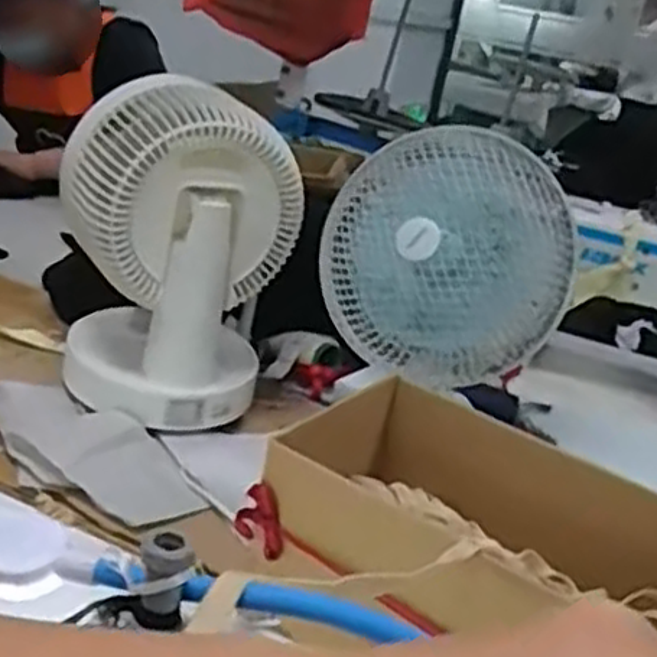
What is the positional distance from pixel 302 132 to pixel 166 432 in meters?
0.378

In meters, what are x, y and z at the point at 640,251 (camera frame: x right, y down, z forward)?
(0.376, -0.095, 1.174)

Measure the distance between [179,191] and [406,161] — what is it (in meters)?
0.207

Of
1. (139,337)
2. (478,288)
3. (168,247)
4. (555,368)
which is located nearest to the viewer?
(478,288)

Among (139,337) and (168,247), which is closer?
(168,247)

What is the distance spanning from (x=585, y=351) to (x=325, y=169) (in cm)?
56.3

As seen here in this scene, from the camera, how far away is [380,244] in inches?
30.99

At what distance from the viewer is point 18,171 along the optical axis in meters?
1.554

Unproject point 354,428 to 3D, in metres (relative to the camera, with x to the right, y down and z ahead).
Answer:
(0.019, 0.076, 0.736)

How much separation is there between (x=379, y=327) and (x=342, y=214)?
109 mm

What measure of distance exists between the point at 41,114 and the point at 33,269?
685mm

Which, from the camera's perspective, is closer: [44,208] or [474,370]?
[474,370]

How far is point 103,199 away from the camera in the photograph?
0.821 metres

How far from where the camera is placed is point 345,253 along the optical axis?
83.5 centimetres

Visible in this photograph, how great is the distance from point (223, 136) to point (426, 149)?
7.24 inches

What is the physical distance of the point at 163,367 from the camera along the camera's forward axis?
0.947 m

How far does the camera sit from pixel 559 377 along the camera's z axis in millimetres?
1314

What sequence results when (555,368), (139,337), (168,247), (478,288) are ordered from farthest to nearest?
(555,368), (139,337), (168,247), (478,288)

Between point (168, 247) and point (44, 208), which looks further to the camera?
point (44, 208)

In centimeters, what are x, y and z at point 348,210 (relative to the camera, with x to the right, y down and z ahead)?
(1.7, -10.5, 82.7)

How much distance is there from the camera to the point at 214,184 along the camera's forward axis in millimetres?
857

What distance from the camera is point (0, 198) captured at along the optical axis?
154.5 centimetres

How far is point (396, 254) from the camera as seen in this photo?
0.776 m
